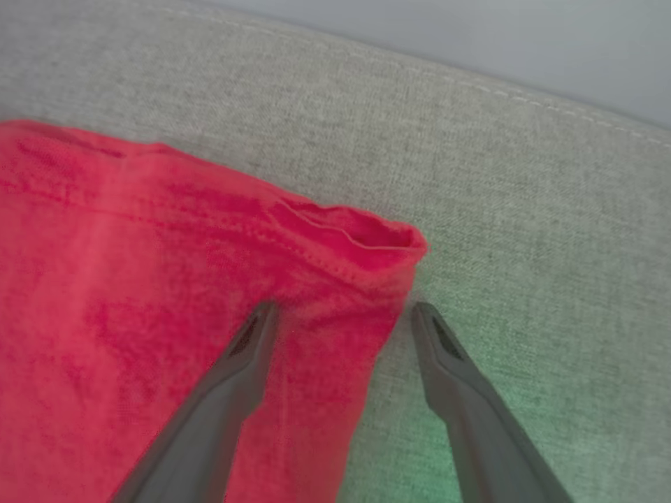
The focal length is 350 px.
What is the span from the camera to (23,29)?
154 mm

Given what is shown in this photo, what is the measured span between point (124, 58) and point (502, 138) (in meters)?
0.160

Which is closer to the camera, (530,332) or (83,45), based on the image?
(530,332)

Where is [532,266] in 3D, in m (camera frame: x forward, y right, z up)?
(0.125, 0.073, -0.005)

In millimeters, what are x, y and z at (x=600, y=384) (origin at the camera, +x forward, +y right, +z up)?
(114, 93, -47)

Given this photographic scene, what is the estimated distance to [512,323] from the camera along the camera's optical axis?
0.120 metres

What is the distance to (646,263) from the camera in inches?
4.90

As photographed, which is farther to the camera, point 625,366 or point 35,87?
point 35,87

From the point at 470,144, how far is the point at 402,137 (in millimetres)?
27

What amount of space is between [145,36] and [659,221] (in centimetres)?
22.2

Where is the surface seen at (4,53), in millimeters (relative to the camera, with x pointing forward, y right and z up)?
(153, -146, 88)

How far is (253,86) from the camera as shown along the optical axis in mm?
146

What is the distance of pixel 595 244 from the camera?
0.417 ft

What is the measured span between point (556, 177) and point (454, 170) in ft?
0.131

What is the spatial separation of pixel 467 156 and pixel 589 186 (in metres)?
0.049

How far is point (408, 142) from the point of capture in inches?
5.44

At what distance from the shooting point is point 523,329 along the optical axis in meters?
0.120

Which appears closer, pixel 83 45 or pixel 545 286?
pixel 545 286

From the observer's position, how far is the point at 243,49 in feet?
0.488

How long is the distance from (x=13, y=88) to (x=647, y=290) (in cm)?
26.9

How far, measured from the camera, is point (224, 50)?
0.149 metres
